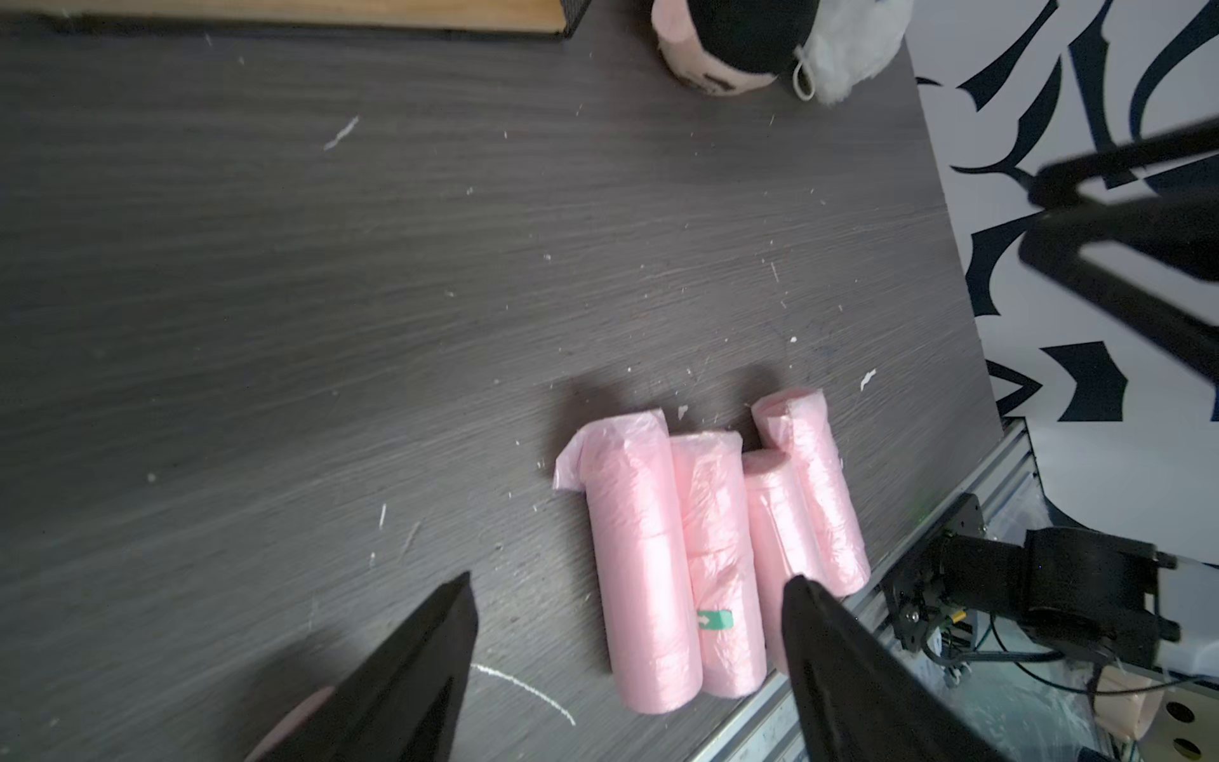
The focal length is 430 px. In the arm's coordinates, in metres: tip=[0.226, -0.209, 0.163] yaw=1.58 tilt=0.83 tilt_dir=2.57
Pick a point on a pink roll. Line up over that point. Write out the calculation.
Pink roll: at (616, 461)
Spot straight below the gripper: (474, 523)
Error right in the picture: about 0.060 m
Error up in the picture: about 0.028 m
Picture right, in the arm's axes = (cos(yaw), sin(yaw)) = (cos(1.58), sin(1.58)) = (-0.009, 1.000)
Picture up, in the arm's axes = (-sin(yaw), cos(yaw)) = (-1.000, -0.009)
Move = error right * picture right + error up * picture up = 0.060 * (-0.009, 1.000) + 0.028 * (-1.000, -0.009) = (-0.029, 0.060) m
New position = tip + move = (0.226, -0.209) + (-0.029, 0.060) = (0.197, -0.149) m
Distance to move = sqrt((-0.029)^2 + 0.060^2) = 0.067 m
Lined up before moving (within 0.02 m)? 0.067 >= 0.02, so no
